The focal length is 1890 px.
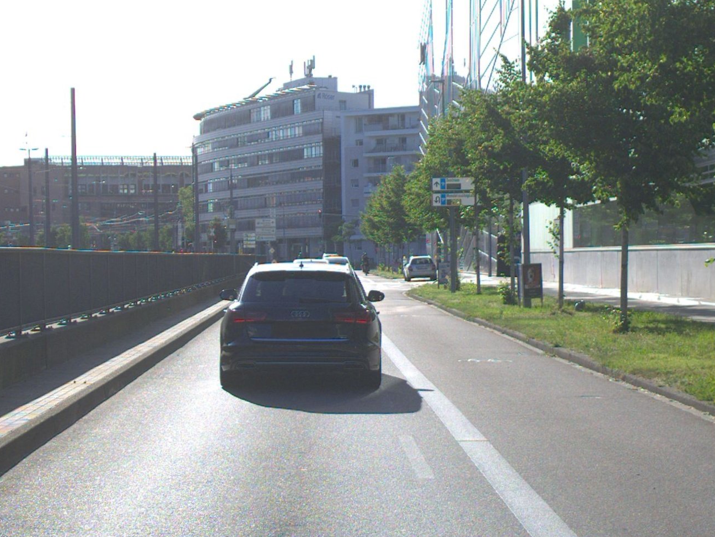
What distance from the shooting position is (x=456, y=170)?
238 feet

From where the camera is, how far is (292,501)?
11.6m

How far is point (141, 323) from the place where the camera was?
3165 cm

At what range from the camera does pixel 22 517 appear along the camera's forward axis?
11.0 meters

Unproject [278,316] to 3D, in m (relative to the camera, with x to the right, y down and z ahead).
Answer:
(-0.85, 0.51, 20.33)

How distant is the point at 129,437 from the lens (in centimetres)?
1541

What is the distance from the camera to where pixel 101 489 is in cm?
1219

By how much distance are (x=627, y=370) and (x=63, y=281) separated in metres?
7.24

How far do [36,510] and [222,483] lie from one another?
1701mm

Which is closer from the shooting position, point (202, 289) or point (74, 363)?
point (74, 363)

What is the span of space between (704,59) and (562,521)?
532 inches

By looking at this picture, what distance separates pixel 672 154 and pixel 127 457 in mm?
19990

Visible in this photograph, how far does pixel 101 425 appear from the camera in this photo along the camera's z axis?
655 inches

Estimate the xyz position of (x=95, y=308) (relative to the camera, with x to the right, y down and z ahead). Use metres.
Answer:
(-3.72, 0.57, 26.75)

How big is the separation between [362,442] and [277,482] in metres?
2.57

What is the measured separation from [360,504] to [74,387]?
7793 millimetres

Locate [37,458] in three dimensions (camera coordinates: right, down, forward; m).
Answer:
(-2.37, 1.39, 13.92)

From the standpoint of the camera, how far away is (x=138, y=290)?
3276 centimetres

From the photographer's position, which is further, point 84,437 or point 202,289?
point 202,289

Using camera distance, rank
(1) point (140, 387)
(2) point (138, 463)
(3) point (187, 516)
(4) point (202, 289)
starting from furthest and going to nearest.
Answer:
(4) point (202, 289) → (1) point (140, 387) → (2) point (138, 463) → (3) point (187, 516)

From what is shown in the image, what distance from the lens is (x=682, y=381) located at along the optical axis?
827 inches

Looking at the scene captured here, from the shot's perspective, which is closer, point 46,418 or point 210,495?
point 210,495

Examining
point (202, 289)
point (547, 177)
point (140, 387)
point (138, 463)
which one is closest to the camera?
point (138, 463)
